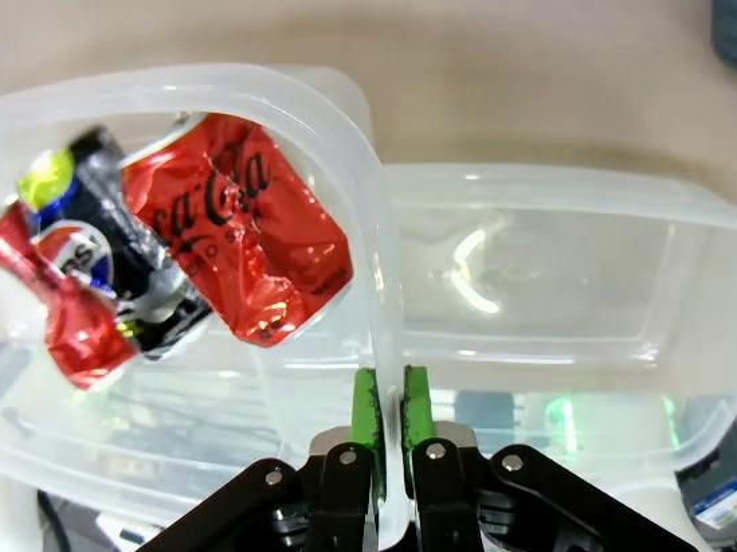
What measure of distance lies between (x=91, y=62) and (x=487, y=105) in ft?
0.944

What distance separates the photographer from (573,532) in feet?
0.259

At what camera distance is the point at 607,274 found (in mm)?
331

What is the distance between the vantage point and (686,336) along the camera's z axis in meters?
0.347

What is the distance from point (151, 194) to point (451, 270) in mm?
235

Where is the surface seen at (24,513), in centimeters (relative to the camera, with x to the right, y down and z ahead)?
(-44.4, 30.0, 46.0)

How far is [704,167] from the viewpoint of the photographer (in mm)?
274

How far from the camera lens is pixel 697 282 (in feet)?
1.048

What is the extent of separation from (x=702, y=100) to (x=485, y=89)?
0.486 feet

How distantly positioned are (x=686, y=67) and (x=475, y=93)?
142 mm

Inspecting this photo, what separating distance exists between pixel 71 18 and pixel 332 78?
214 mm

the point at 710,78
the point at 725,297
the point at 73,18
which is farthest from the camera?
the point at 725,297

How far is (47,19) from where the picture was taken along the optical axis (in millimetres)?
284

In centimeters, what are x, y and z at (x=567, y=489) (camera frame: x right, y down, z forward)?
(4.0, 4.3, 8.7)

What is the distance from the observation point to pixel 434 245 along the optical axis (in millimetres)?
342

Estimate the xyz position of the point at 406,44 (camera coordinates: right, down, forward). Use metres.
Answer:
(0.022, -0.139, 0.272)

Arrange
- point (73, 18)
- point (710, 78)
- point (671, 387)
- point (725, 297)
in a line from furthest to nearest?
point (671, 387), point (725, 297), point (73, 18), point (710, 78)

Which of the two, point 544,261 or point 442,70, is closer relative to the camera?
point 442,70

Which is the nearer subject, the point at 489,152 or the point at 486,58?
the point at 486,58

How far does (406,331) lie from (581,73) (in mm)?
233

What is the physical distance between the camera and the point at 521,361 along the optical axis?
1.268 ft

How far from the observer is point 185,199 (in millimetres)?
164

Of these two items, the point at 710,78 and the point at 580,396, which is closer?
the point at 710,78
